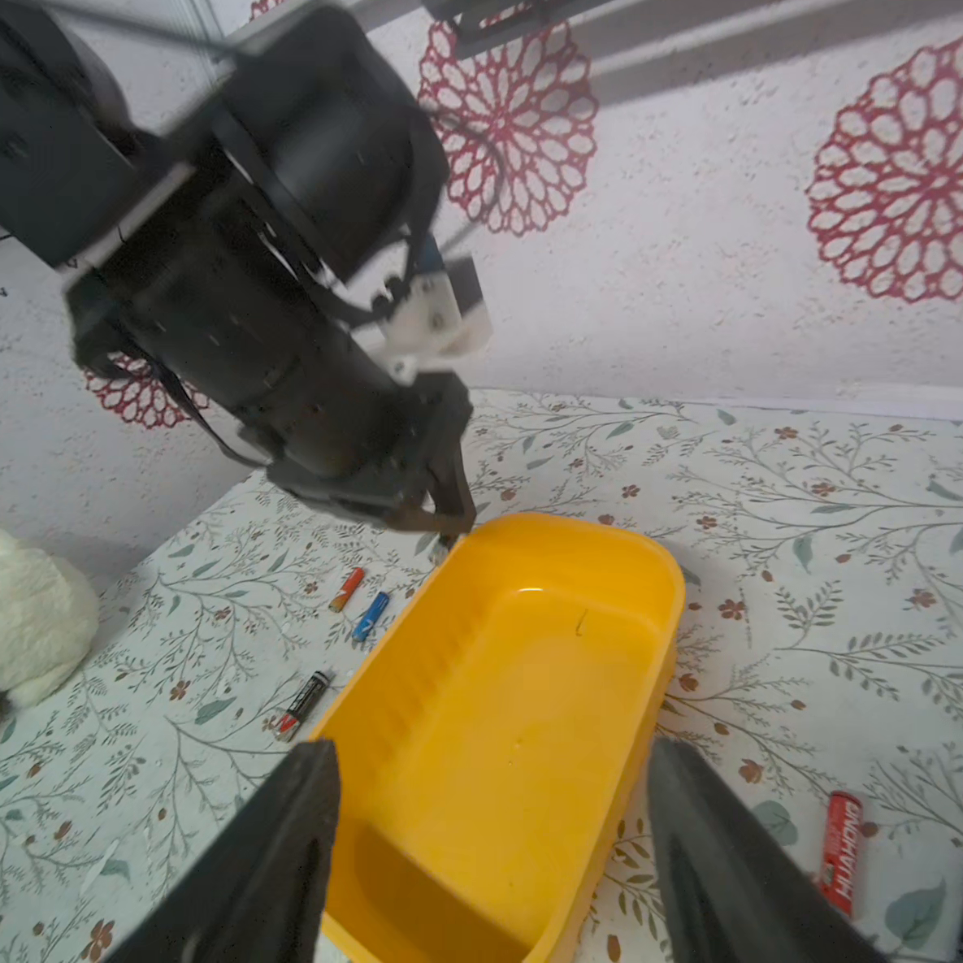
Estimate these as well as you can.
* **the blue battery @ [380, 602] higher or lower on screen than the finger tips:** Higher.
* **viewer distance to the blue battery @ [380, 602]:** 0.47 m.
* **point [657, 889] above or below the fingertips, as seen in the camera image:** Below.
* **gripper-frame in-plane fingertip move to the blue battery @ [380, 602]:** Left 0.10 m / down 0.22 m.
